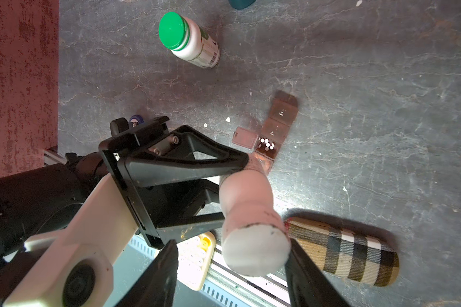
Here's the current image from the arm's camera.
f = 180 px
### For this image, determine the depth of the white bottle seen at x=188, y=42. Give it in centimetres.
approximately 24.7 centimetres

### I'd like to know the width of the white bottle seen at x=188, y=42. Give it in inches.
approximately 2.0 inches

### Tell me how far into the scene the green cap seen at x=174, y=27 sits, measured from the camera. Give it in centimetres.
approximately 23.4 centimetres

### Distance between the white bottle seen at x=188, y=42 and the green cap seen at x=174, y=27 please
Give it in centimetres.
approximately 2.3 centimetres

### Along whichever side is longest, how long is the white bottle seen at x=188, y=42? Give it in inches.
approximately 4.2 inches

